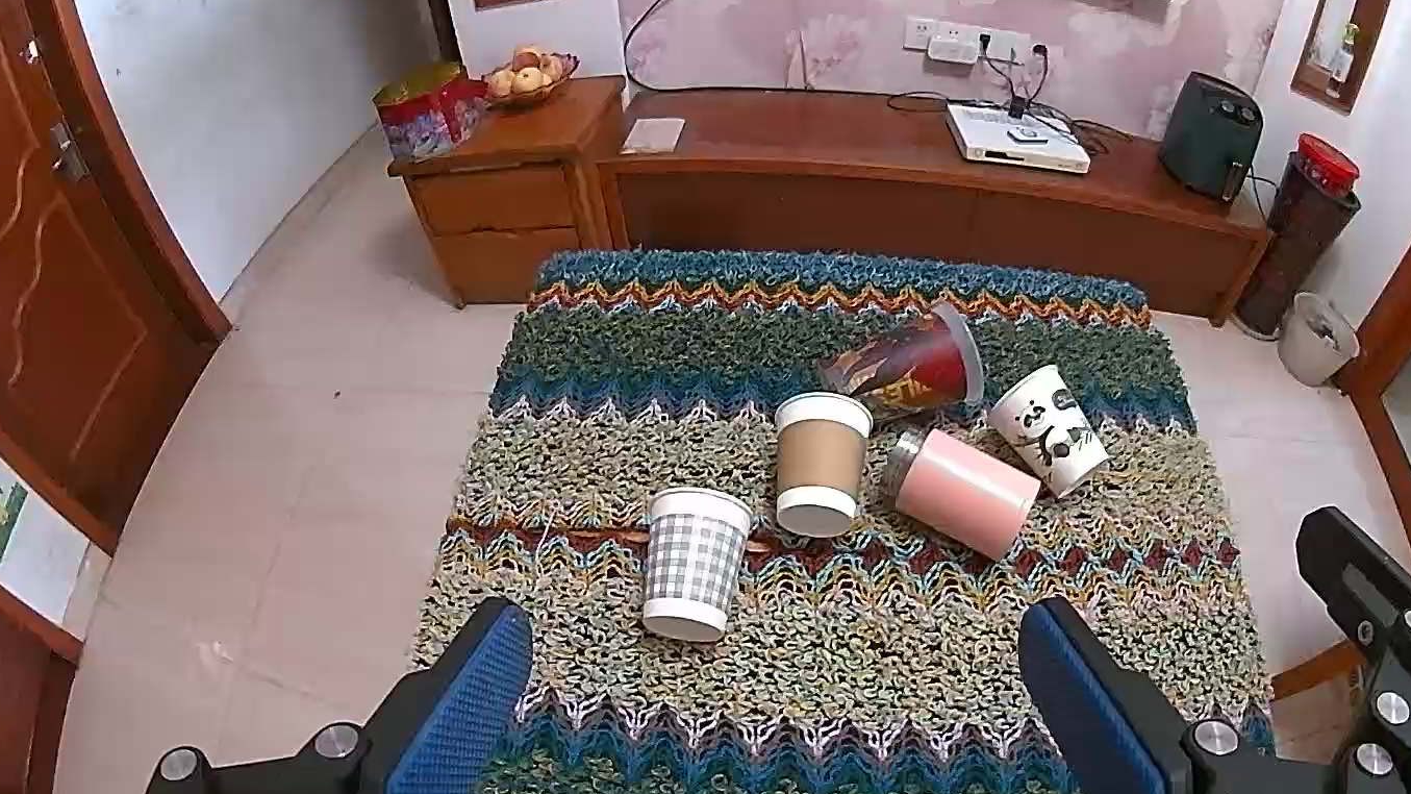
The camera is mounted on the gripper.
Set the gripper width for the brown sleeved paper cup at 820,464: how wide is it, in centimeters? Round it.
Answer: Approximately 6 cm
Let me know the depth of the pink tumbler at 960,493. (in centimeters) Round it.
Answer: Approximately 42 cm
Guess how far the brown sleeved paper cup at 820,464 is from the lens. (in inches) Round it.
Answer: Approximately 17 in
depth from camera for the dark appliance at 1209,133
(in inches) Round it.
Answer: Approximately 48 in
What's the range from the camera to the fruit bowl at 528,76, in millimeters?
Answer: Approximately 1229 mm
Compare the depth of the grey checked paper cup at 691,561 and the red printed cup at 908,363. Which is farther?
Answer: The red printed cup
